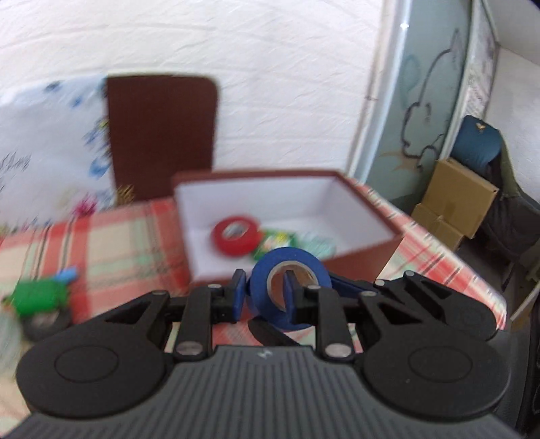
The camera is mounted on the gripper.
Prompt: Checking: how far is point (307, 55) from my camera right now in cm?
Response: 47.8 centimetres

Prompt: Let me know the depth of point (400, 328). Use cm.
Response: 6.4 centimetres

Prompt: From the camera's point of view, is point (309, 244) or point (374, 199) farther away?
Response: point (374, 199)

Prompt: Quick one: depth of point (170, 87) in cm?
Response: 36.1 centimetres

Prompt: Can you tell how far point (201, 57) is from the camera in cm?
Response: 37.4 centimetres

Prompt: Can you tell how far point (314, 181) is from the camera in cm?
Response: 41.7 centimetres

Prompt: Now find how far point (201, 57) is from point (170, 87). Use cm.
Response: 8.1 centimetres

